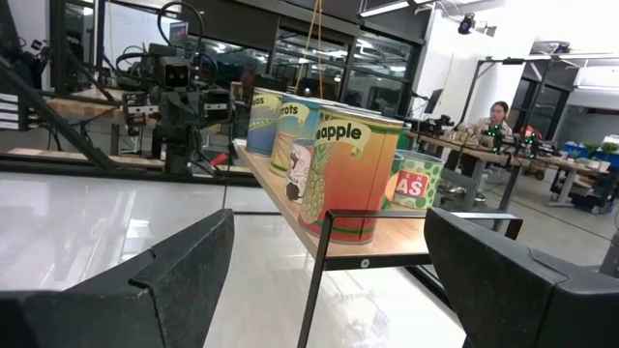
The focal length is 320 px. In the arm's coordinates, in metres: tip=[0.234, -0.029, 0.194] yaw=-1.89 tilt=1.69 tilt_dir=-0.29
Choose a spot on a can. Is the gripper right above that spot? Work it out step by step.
Can: pixel (295, 187)
Where the gripper would land: below the image
Offset right in the image: about -0.017 m
Offset up in the image: about 0.225 m
Image right, in the arm's axes = (cos(yaw), sin(yaw)) = (cos(-1.89), sin(-1.89)) = (-0.314, -0.949)
Image up, in the arm's axes = (-sin(yaw), cos(yaw)) = (0.949, -0.314)
Move = offset right * image right + offset up * image up = -0.017 * (-0.314, -0.949) + 0.225 * (0.949, -0.314) = (0.219, -0.055) m
New position = tip + move = (0.234, -0.029) + (0.219, -0.055) = (0.453, -0.084) m
Length of the move = sqrt(0.219^2 + (-0.055)^2) = 0.226 m
Lined up (within 0.02 m)? 0.226 >= 0.02, so no
